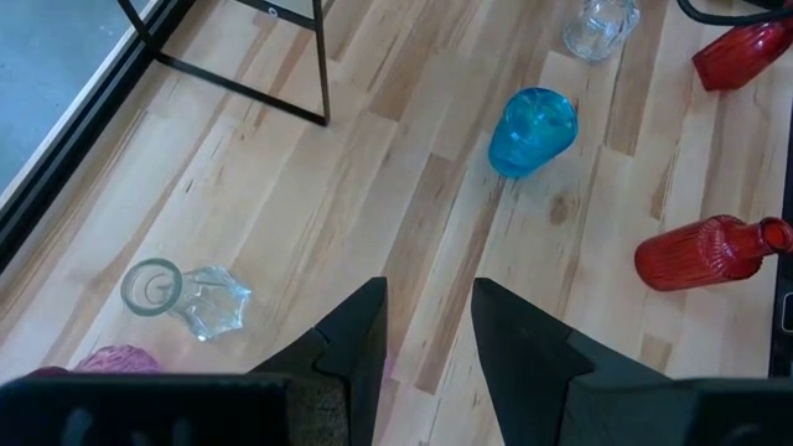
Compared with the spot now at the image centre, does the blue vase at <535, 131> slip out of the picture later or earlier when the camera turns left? earlier
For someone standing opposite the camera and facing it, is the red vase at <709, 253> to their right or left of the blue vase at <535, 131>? left
